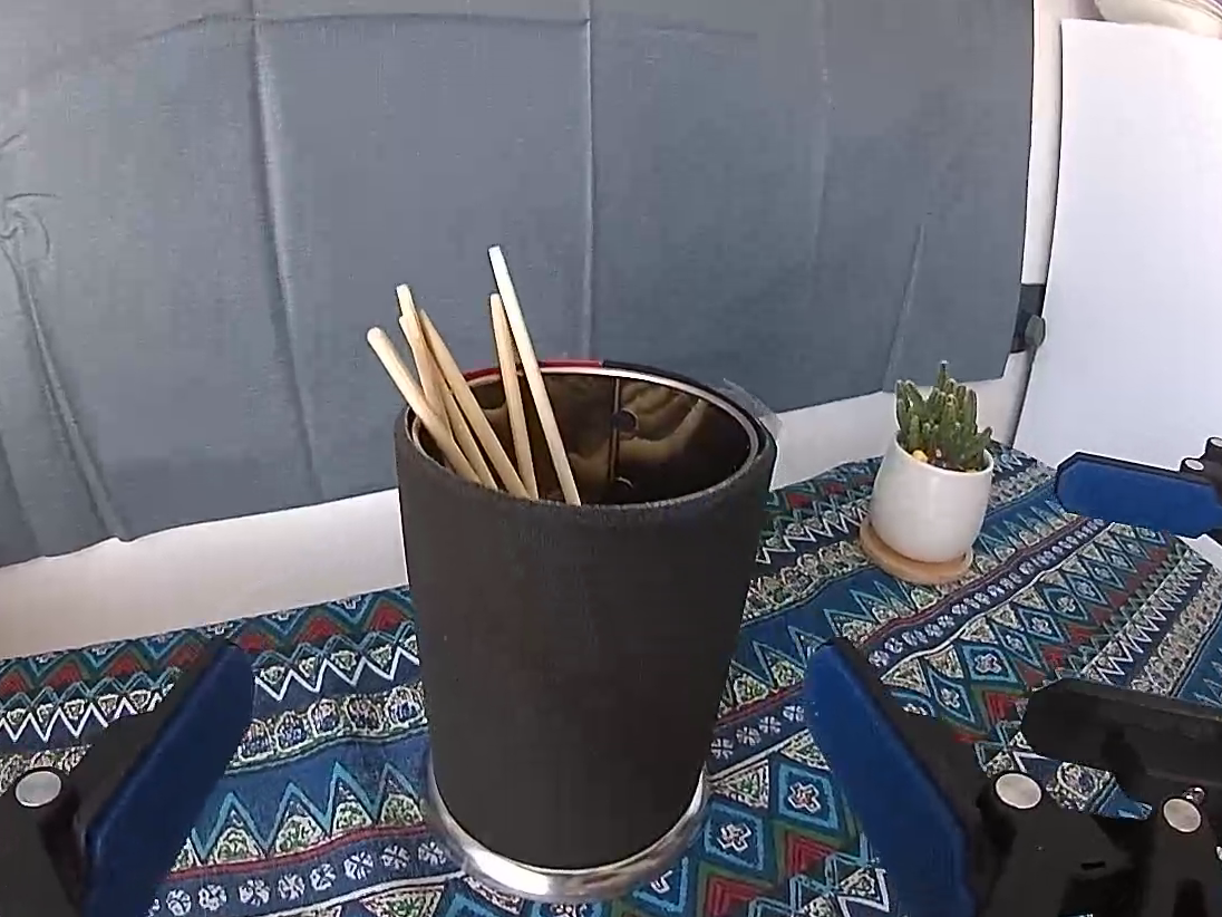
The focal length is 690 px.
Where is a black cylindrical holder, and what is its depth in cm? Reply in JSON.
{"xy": [573, 634], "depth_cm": 16.3}
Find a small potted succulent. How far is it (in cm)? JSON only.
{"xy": [932, 488], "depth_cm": 35.6}
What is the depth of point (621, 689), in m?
0.174
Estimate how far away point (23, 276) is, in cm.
31.8
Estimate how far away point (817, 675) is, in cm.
10.5
